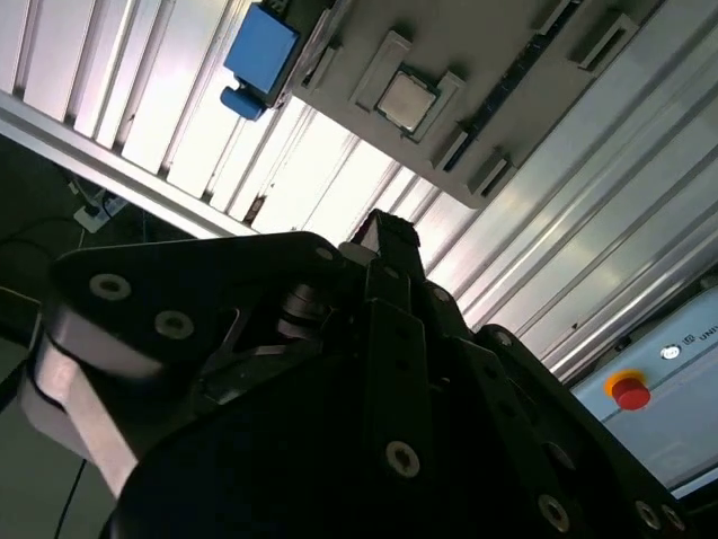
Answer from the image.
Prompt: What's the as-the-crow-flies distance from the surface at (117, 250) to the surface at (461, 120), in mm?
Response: approx 298 mm

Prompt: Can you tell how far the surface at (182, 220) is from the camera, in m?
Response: 0.395 m or so.

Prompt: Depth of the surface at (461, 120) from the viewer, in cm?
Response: That's 33.1 cm.

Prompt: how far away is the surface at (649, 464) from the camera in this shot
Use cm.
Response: That's 49.3 cm.

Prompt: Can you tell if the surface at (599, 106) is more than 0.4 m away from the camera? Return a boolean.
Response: False

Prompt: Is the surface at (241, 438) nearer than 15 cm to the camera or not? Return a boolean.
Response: True

